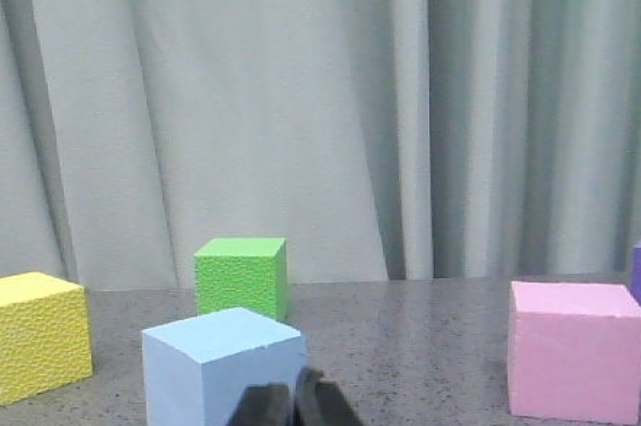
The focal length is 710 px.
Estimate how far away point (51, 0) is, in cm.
58.9
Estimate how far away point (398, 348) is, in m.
0.491
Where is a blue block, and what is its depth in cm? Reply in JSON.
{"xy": [221, 384], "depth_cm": 31.9}
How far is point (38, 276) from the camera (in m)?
0.469
